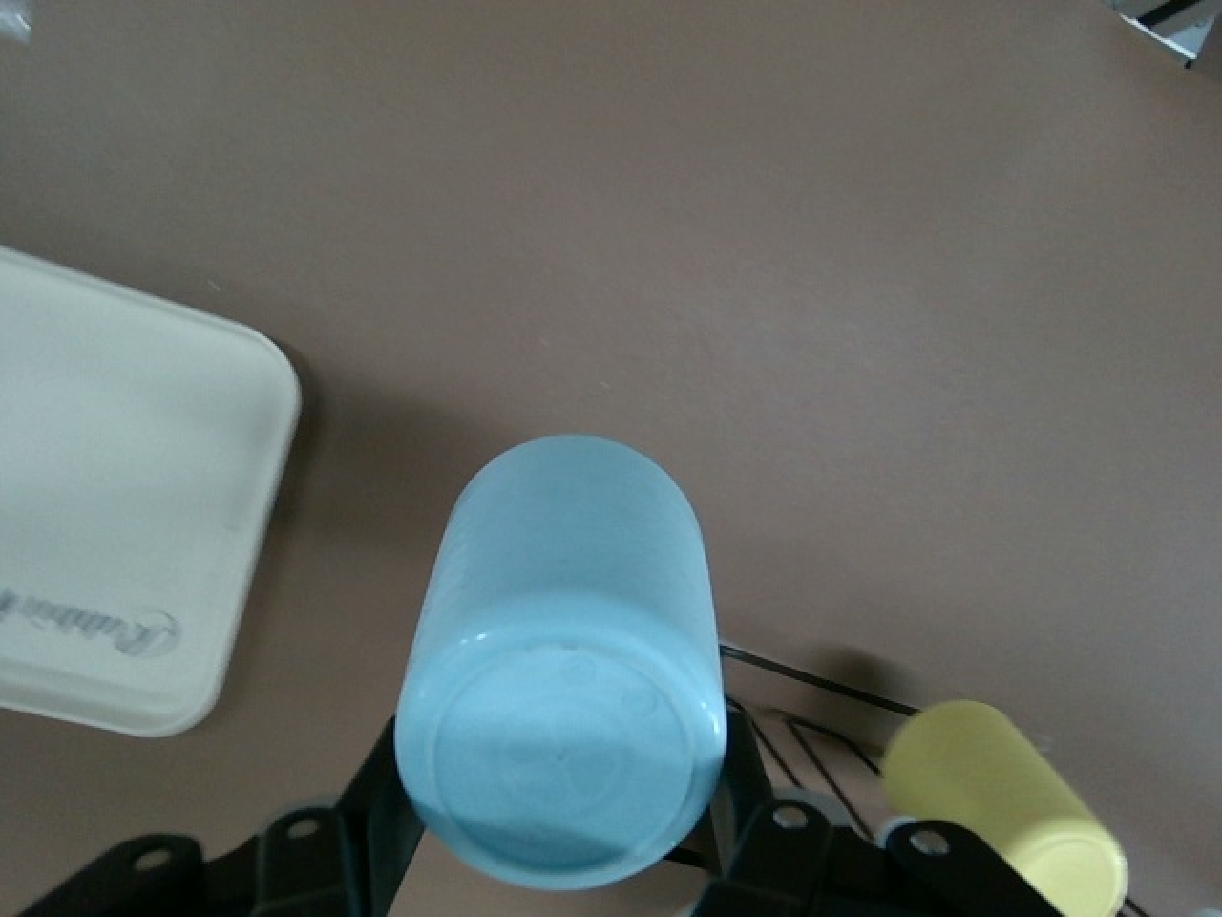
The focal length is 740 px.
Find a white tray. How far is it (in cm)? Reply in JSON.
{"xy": [149, 409], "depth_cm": 36.7}
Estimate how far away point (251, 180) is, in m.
0.359
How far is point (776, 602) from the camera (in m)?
0.430
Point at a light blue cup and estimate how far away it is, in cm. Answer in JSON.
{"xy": [562, 725], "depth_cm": 12.6}
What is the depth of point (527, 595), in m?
0.128
